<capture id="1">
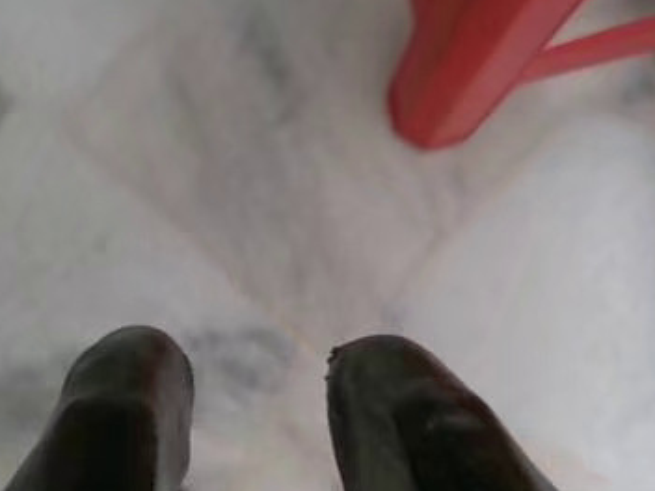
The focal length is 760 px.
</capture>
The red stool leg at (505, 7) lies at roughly 47 cm from the camera.
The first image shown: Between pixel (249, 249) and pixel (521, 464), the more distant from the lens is pixel (249, 249).
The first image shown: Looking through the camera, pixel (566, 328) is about 66 cm away.
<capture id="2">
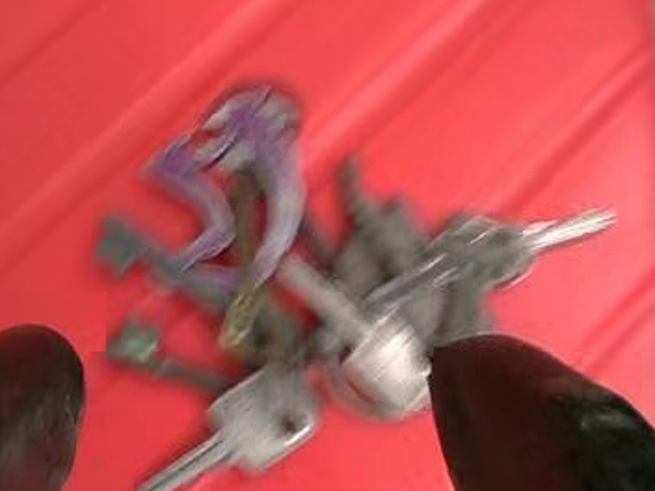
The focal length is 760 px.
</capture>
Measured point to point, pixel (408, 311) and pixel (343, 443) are 4 cm apart.
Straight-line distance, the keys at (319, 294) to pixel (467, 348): 10 cm.
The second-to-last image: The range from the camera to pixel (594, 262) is 67 cm.
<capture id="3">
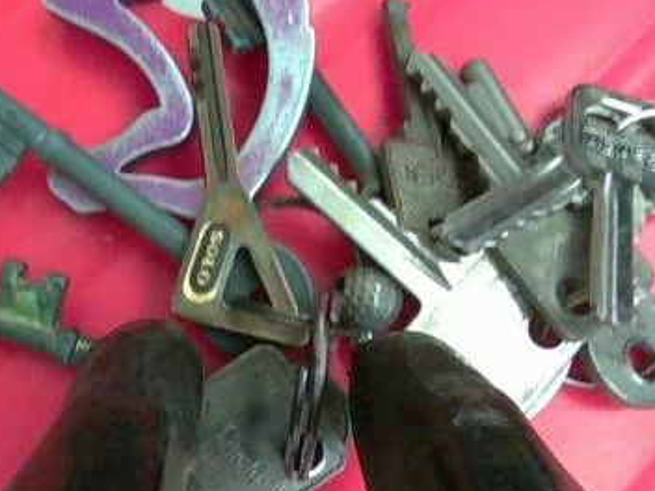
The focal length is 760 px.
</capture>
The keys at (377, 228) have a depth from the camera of 11 cm.
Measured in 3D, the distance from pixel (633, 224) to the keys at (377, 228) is 4 cm.
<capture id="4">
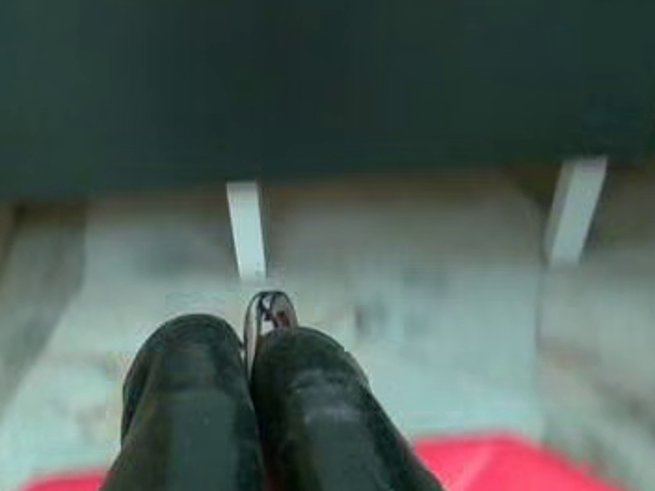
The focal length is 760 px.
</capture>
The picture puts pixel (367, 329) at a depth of 92 cm.
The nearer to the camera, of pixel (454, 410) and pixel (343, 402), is pixel (343, 402).
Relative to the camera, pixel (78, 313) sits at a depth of 96 cm.
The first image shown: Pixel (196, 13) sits 67 cm from the camera.
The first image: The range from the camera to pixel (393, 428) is 7 cm.
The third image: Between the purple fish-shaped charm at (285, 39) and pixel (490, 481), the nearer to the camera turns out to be pixel (490, 481).
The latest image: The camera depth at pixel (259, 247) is 96 cm.
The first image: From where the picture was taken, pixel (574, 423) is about 65 cm away.
